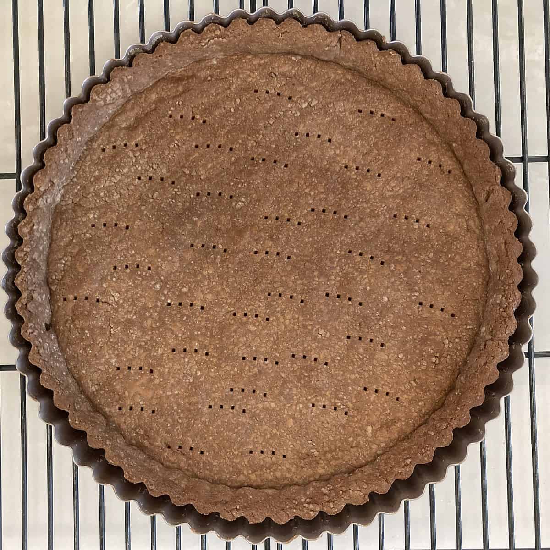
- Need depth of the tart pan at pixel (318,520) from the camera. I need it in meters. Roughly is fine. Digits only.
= 0.34
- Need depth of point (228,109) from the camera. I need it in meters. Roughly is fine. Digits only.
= 0.35
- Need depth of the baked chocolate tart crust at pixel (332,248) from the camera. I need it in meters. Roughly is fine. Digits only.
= 0.35
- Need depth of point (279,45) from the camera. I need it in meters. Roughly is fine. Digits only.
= 0.34
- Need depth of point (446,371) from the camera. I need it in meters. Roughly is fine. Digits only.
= 0.35
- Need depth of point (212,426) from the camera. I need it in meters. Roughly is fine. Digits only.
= 0.35
